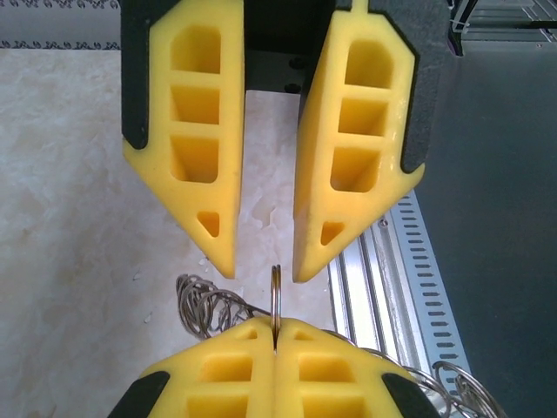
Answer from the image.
**Please report the distance between the lens and pixel <63, 370>.
(A) 68.9 cm (B) 32.6 cm**
B

**Please report the distance between the lens and pixel <546, 266>.
(A) 26.1 cm (B) 40.2 cm**
B

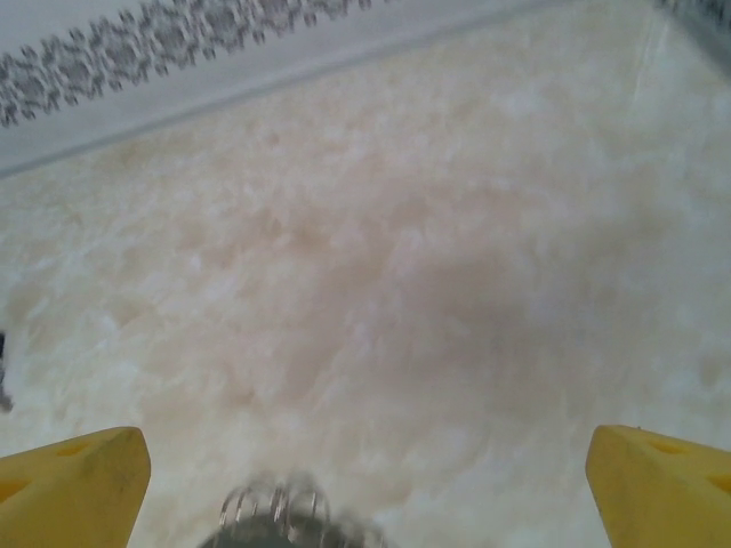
**Please report the distance between the lens and pixel <527, 72>.
(A) 87.7 cm (B) 192.1 cm (C) 40.0 cm (D) 420.6 cm**
C

**Please report the distance between the lens and pixel <5, 320>.
(A) 40.6 cm (B) 18.5 cm**
A

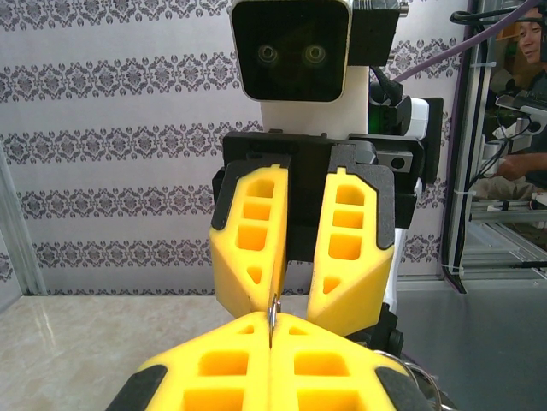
**Please report the distance between the lens and pixel <512, 319>.
(A) 62.5 cm (B) 39.4 cm (C) 24.8 cm**
A

**Please report the distance between the lens and pixel <122, 196>.
(A) 147.0 cm (B) 77.5 cm**
B

